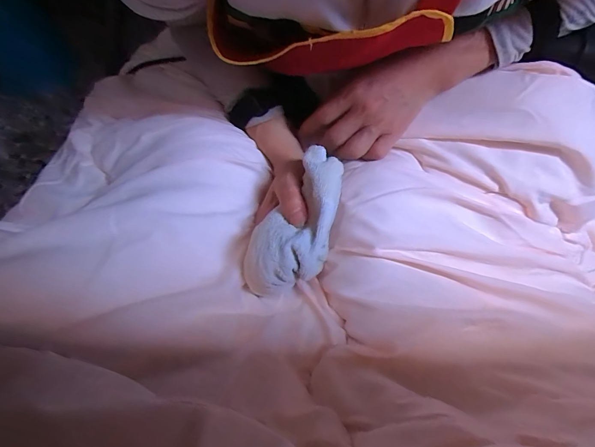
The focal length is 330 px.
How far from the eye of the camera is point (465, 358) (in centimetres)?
26.5

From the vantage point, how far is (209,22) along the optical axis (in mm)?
251

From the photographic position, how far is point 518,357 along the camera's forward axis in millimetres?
284

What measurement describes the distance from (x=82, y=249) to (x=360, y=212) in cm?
22.7

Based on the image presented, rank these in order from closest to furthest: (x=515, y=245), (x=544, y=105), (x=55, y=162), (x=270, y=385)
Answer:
1. (x=270, y=385)
2. (x=544, y=105)
3. (x=515, y=245)
4. (x=55, y=162)

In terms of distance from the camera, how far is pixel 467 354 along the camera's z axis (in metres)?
0.27

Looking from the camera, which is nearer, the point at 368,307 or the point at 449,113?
the point at 368,307

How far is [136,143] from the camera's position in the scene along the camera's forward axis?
345 mm

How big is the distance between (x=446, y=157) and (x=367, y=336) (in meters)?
0.19

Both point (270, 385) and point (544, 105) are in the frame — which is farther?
point (544, 105)

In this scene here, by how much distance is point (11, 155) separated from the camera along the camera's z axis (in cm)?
118.2

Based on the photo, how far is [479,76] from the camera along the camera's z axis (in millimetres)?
314

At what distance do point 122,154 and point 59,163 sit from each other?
98mm

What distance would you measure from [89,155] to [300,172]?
250 mm

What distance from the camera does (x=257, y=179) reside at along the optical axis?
0.33 m

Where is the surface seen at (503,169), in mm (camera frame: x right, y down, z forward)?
(195, -51, 310)

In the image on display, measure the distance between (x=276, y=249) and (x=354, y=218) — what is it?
0.08m

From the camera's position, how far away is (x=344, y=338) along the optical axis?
0.28 m

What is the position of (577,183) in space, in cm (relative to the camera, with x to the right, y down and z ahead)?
(27.1, -3.8, 31.8)

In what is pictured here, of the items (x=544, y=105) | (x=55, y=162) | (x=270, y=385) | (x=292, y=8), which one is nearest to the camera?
(x=270, y=385)

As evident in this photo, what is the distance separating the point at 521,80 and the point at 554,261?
20.0 centimetres

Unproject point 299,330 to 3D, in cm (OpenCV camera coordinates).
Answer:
(0.2, 9.1, 28.0)

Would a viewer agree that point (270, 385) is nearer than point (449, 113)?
Yes
